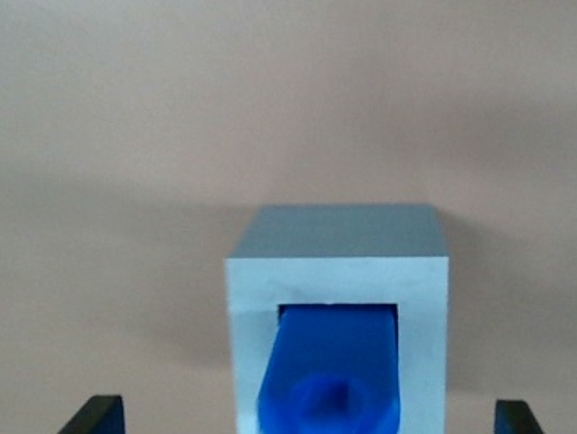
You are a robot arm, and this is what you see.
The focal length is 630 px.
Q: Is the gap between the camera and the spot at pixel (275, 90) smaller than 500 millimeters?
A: yes
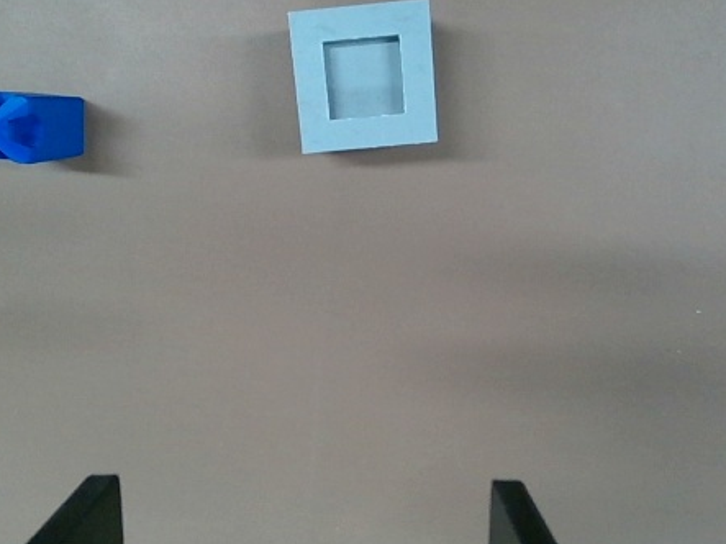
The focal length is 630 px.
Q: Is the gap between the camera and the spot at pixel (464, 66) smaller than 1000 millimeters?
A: yes
